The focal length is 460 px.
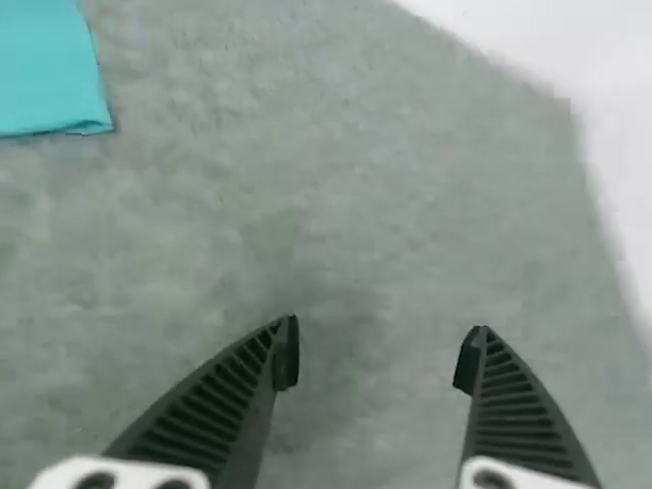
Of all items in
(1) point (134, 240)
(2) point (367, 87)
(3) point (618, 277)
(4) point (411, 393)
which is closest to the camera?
(1) point (134, 240)

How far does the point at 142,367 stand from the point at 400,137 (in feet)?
0.756

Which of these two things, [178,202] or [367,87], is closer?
[178,202]

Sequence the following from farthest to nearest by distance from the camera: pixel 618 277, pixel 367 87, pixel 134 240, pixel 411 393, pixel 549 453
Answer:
1. pixel 618 277
2. pixel 367 87
3. pixel 411 393
4. pixel 134 240
5. pixel 549 453

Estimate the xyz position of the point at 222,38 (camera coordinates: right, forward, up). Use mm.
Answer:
(-69, 288, 129)

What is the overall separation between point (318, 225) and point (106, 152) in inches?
4.57

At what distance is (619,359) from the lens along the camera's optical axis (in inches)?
14.06

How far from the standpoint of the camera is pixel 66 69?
23.0 cm

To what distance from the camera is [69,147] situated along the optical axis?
0.217 m

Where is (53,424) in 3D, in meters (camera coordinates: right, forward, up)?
(-0.107, 0.177, -0.069)

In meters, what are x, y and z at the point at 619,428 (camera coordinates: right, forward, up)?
(0.205, 0.329, -0.131)

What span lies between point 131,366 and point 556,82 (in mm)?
479

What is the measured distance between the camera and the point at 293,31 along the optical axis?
32.2 cm

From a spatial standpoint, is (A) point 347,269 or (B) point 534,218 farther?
(B) point 534,218

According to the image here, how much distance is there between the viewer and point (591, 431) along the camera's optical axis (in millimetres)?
313

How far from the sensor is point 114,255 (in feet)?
0.686

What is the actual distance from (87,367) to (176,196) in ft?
0.295

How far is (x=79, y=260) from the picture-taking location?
0.202 m

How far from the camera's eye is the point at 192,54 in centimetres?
27.2

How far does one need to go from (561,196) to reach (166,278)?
34.3 cm

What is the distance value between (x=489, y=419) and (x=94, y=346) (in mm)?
166

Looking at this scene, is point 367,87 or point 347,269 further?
point 367,87

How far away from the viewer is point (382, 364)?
25.4 cm
